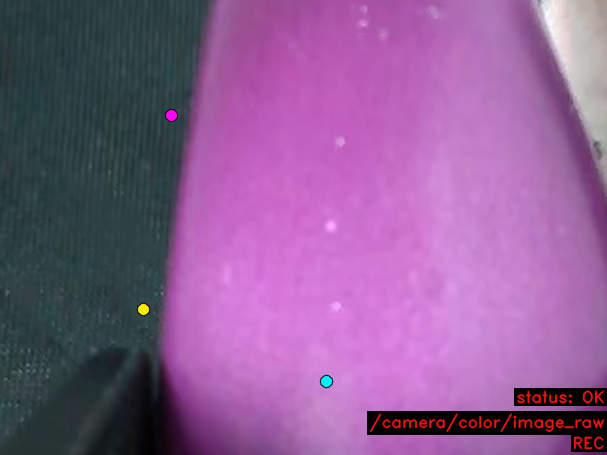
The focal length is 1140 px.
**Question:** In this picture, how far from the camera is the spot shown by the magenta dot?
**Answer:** 12.9 inches.

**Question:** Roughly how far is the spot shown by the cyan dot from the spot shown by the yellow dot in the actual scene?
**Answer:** 9.4 inches.

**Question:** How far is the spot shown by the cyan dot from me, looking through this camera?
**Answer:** 3.7 inches.

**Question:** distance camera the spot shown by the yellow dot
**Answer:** 12.9 inches.

